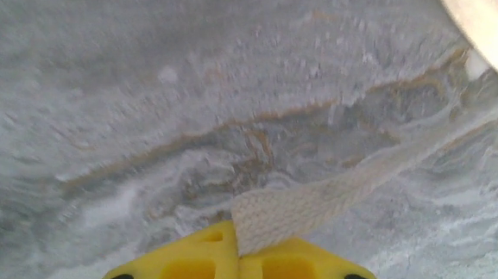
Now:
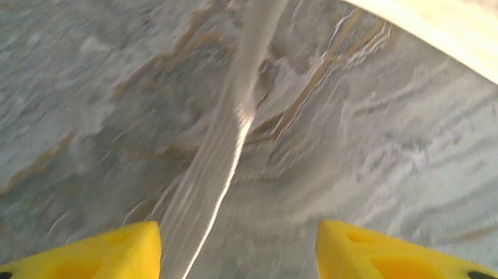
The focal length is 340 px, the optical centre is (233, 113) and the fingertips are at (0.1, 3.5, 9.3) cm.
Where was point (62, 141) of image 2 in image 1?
[327, 102]
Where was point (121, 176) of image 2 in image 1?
[352, 135]
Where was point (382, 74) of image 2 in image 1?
out of view
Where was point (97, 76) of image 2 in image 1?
[364, 75]
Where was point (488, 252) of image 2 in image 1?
out of view
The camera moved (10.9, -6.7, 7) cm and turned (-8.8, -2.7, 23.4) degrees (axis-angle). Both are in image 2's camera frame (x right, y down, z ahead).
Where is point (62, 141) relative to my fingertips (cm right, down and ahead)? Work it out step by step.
Match in image 1: (327, 102)
Lens distortion: small
Without the rotation = (327, 102) rotated by (8.8, 2.7, -23.4) degrees = (323, 8)
Shift in x = 323 − 62 = 261 px
Pixels from centre = 323 − 233 = 90 px
Depth = (focal length × move right − pixels from centre × move ahead) / shift = (340 × 10.9 − 90 × 7) / 261 = (3706 − 630) / 261 = 3076 / 261 = 11.8 cm
Right of the camera = (x − centre x) × depth / focal length = (62 − 233) × 11.8 / 340 = -5.9 cm
Down from the camera = (y − centre y) × depth / focal length = (141 − 113) × 11.8 / 340 = 1.0 cm
From the fingertips = (right, down, depth) − fingertips = (-5.9, 1.0, 11.8) − (0.1, 3.5, 9.3) = (-6.0, -2.5, 2.5) cm
Would the fingertips close on that exact spot? no
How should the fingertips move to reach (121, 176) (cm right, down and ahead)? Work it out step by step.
Match in image 1: (352, 135)
Lens distortion: small
Without the rotation = (352, 135) rotated by (8.8, 2.7, -23.4) degrees = (360, 30)
Shift in x = 360 − 121 = 239 px
Pixels from centre = 360 − 233 = 127 px
Depth = (focal length × move right − pixels from centre × move ahead) / shift = (340 × 10.9 − 127 × 7) / 239 = (3706 − 889) / 239 = 2817 / 239 = 11.8 cm
Right of the camera = (x − centre x) × depth / focal length = (121 − 233) × 11.8 / 340 = -3.9 cm
Down from the camera = (y − centre y) × depth / focal length = (176 − 113) × 11.8 / 340 = 2.2 cm
From the fingertips = (right, down, depth) − fingertips = (-3.9, 2.2, 11.8) − (0.1, 3.5, 9.3) = (-4.0, -1.3, 2.5) cm
Would the fingertips close on that exact spot? no
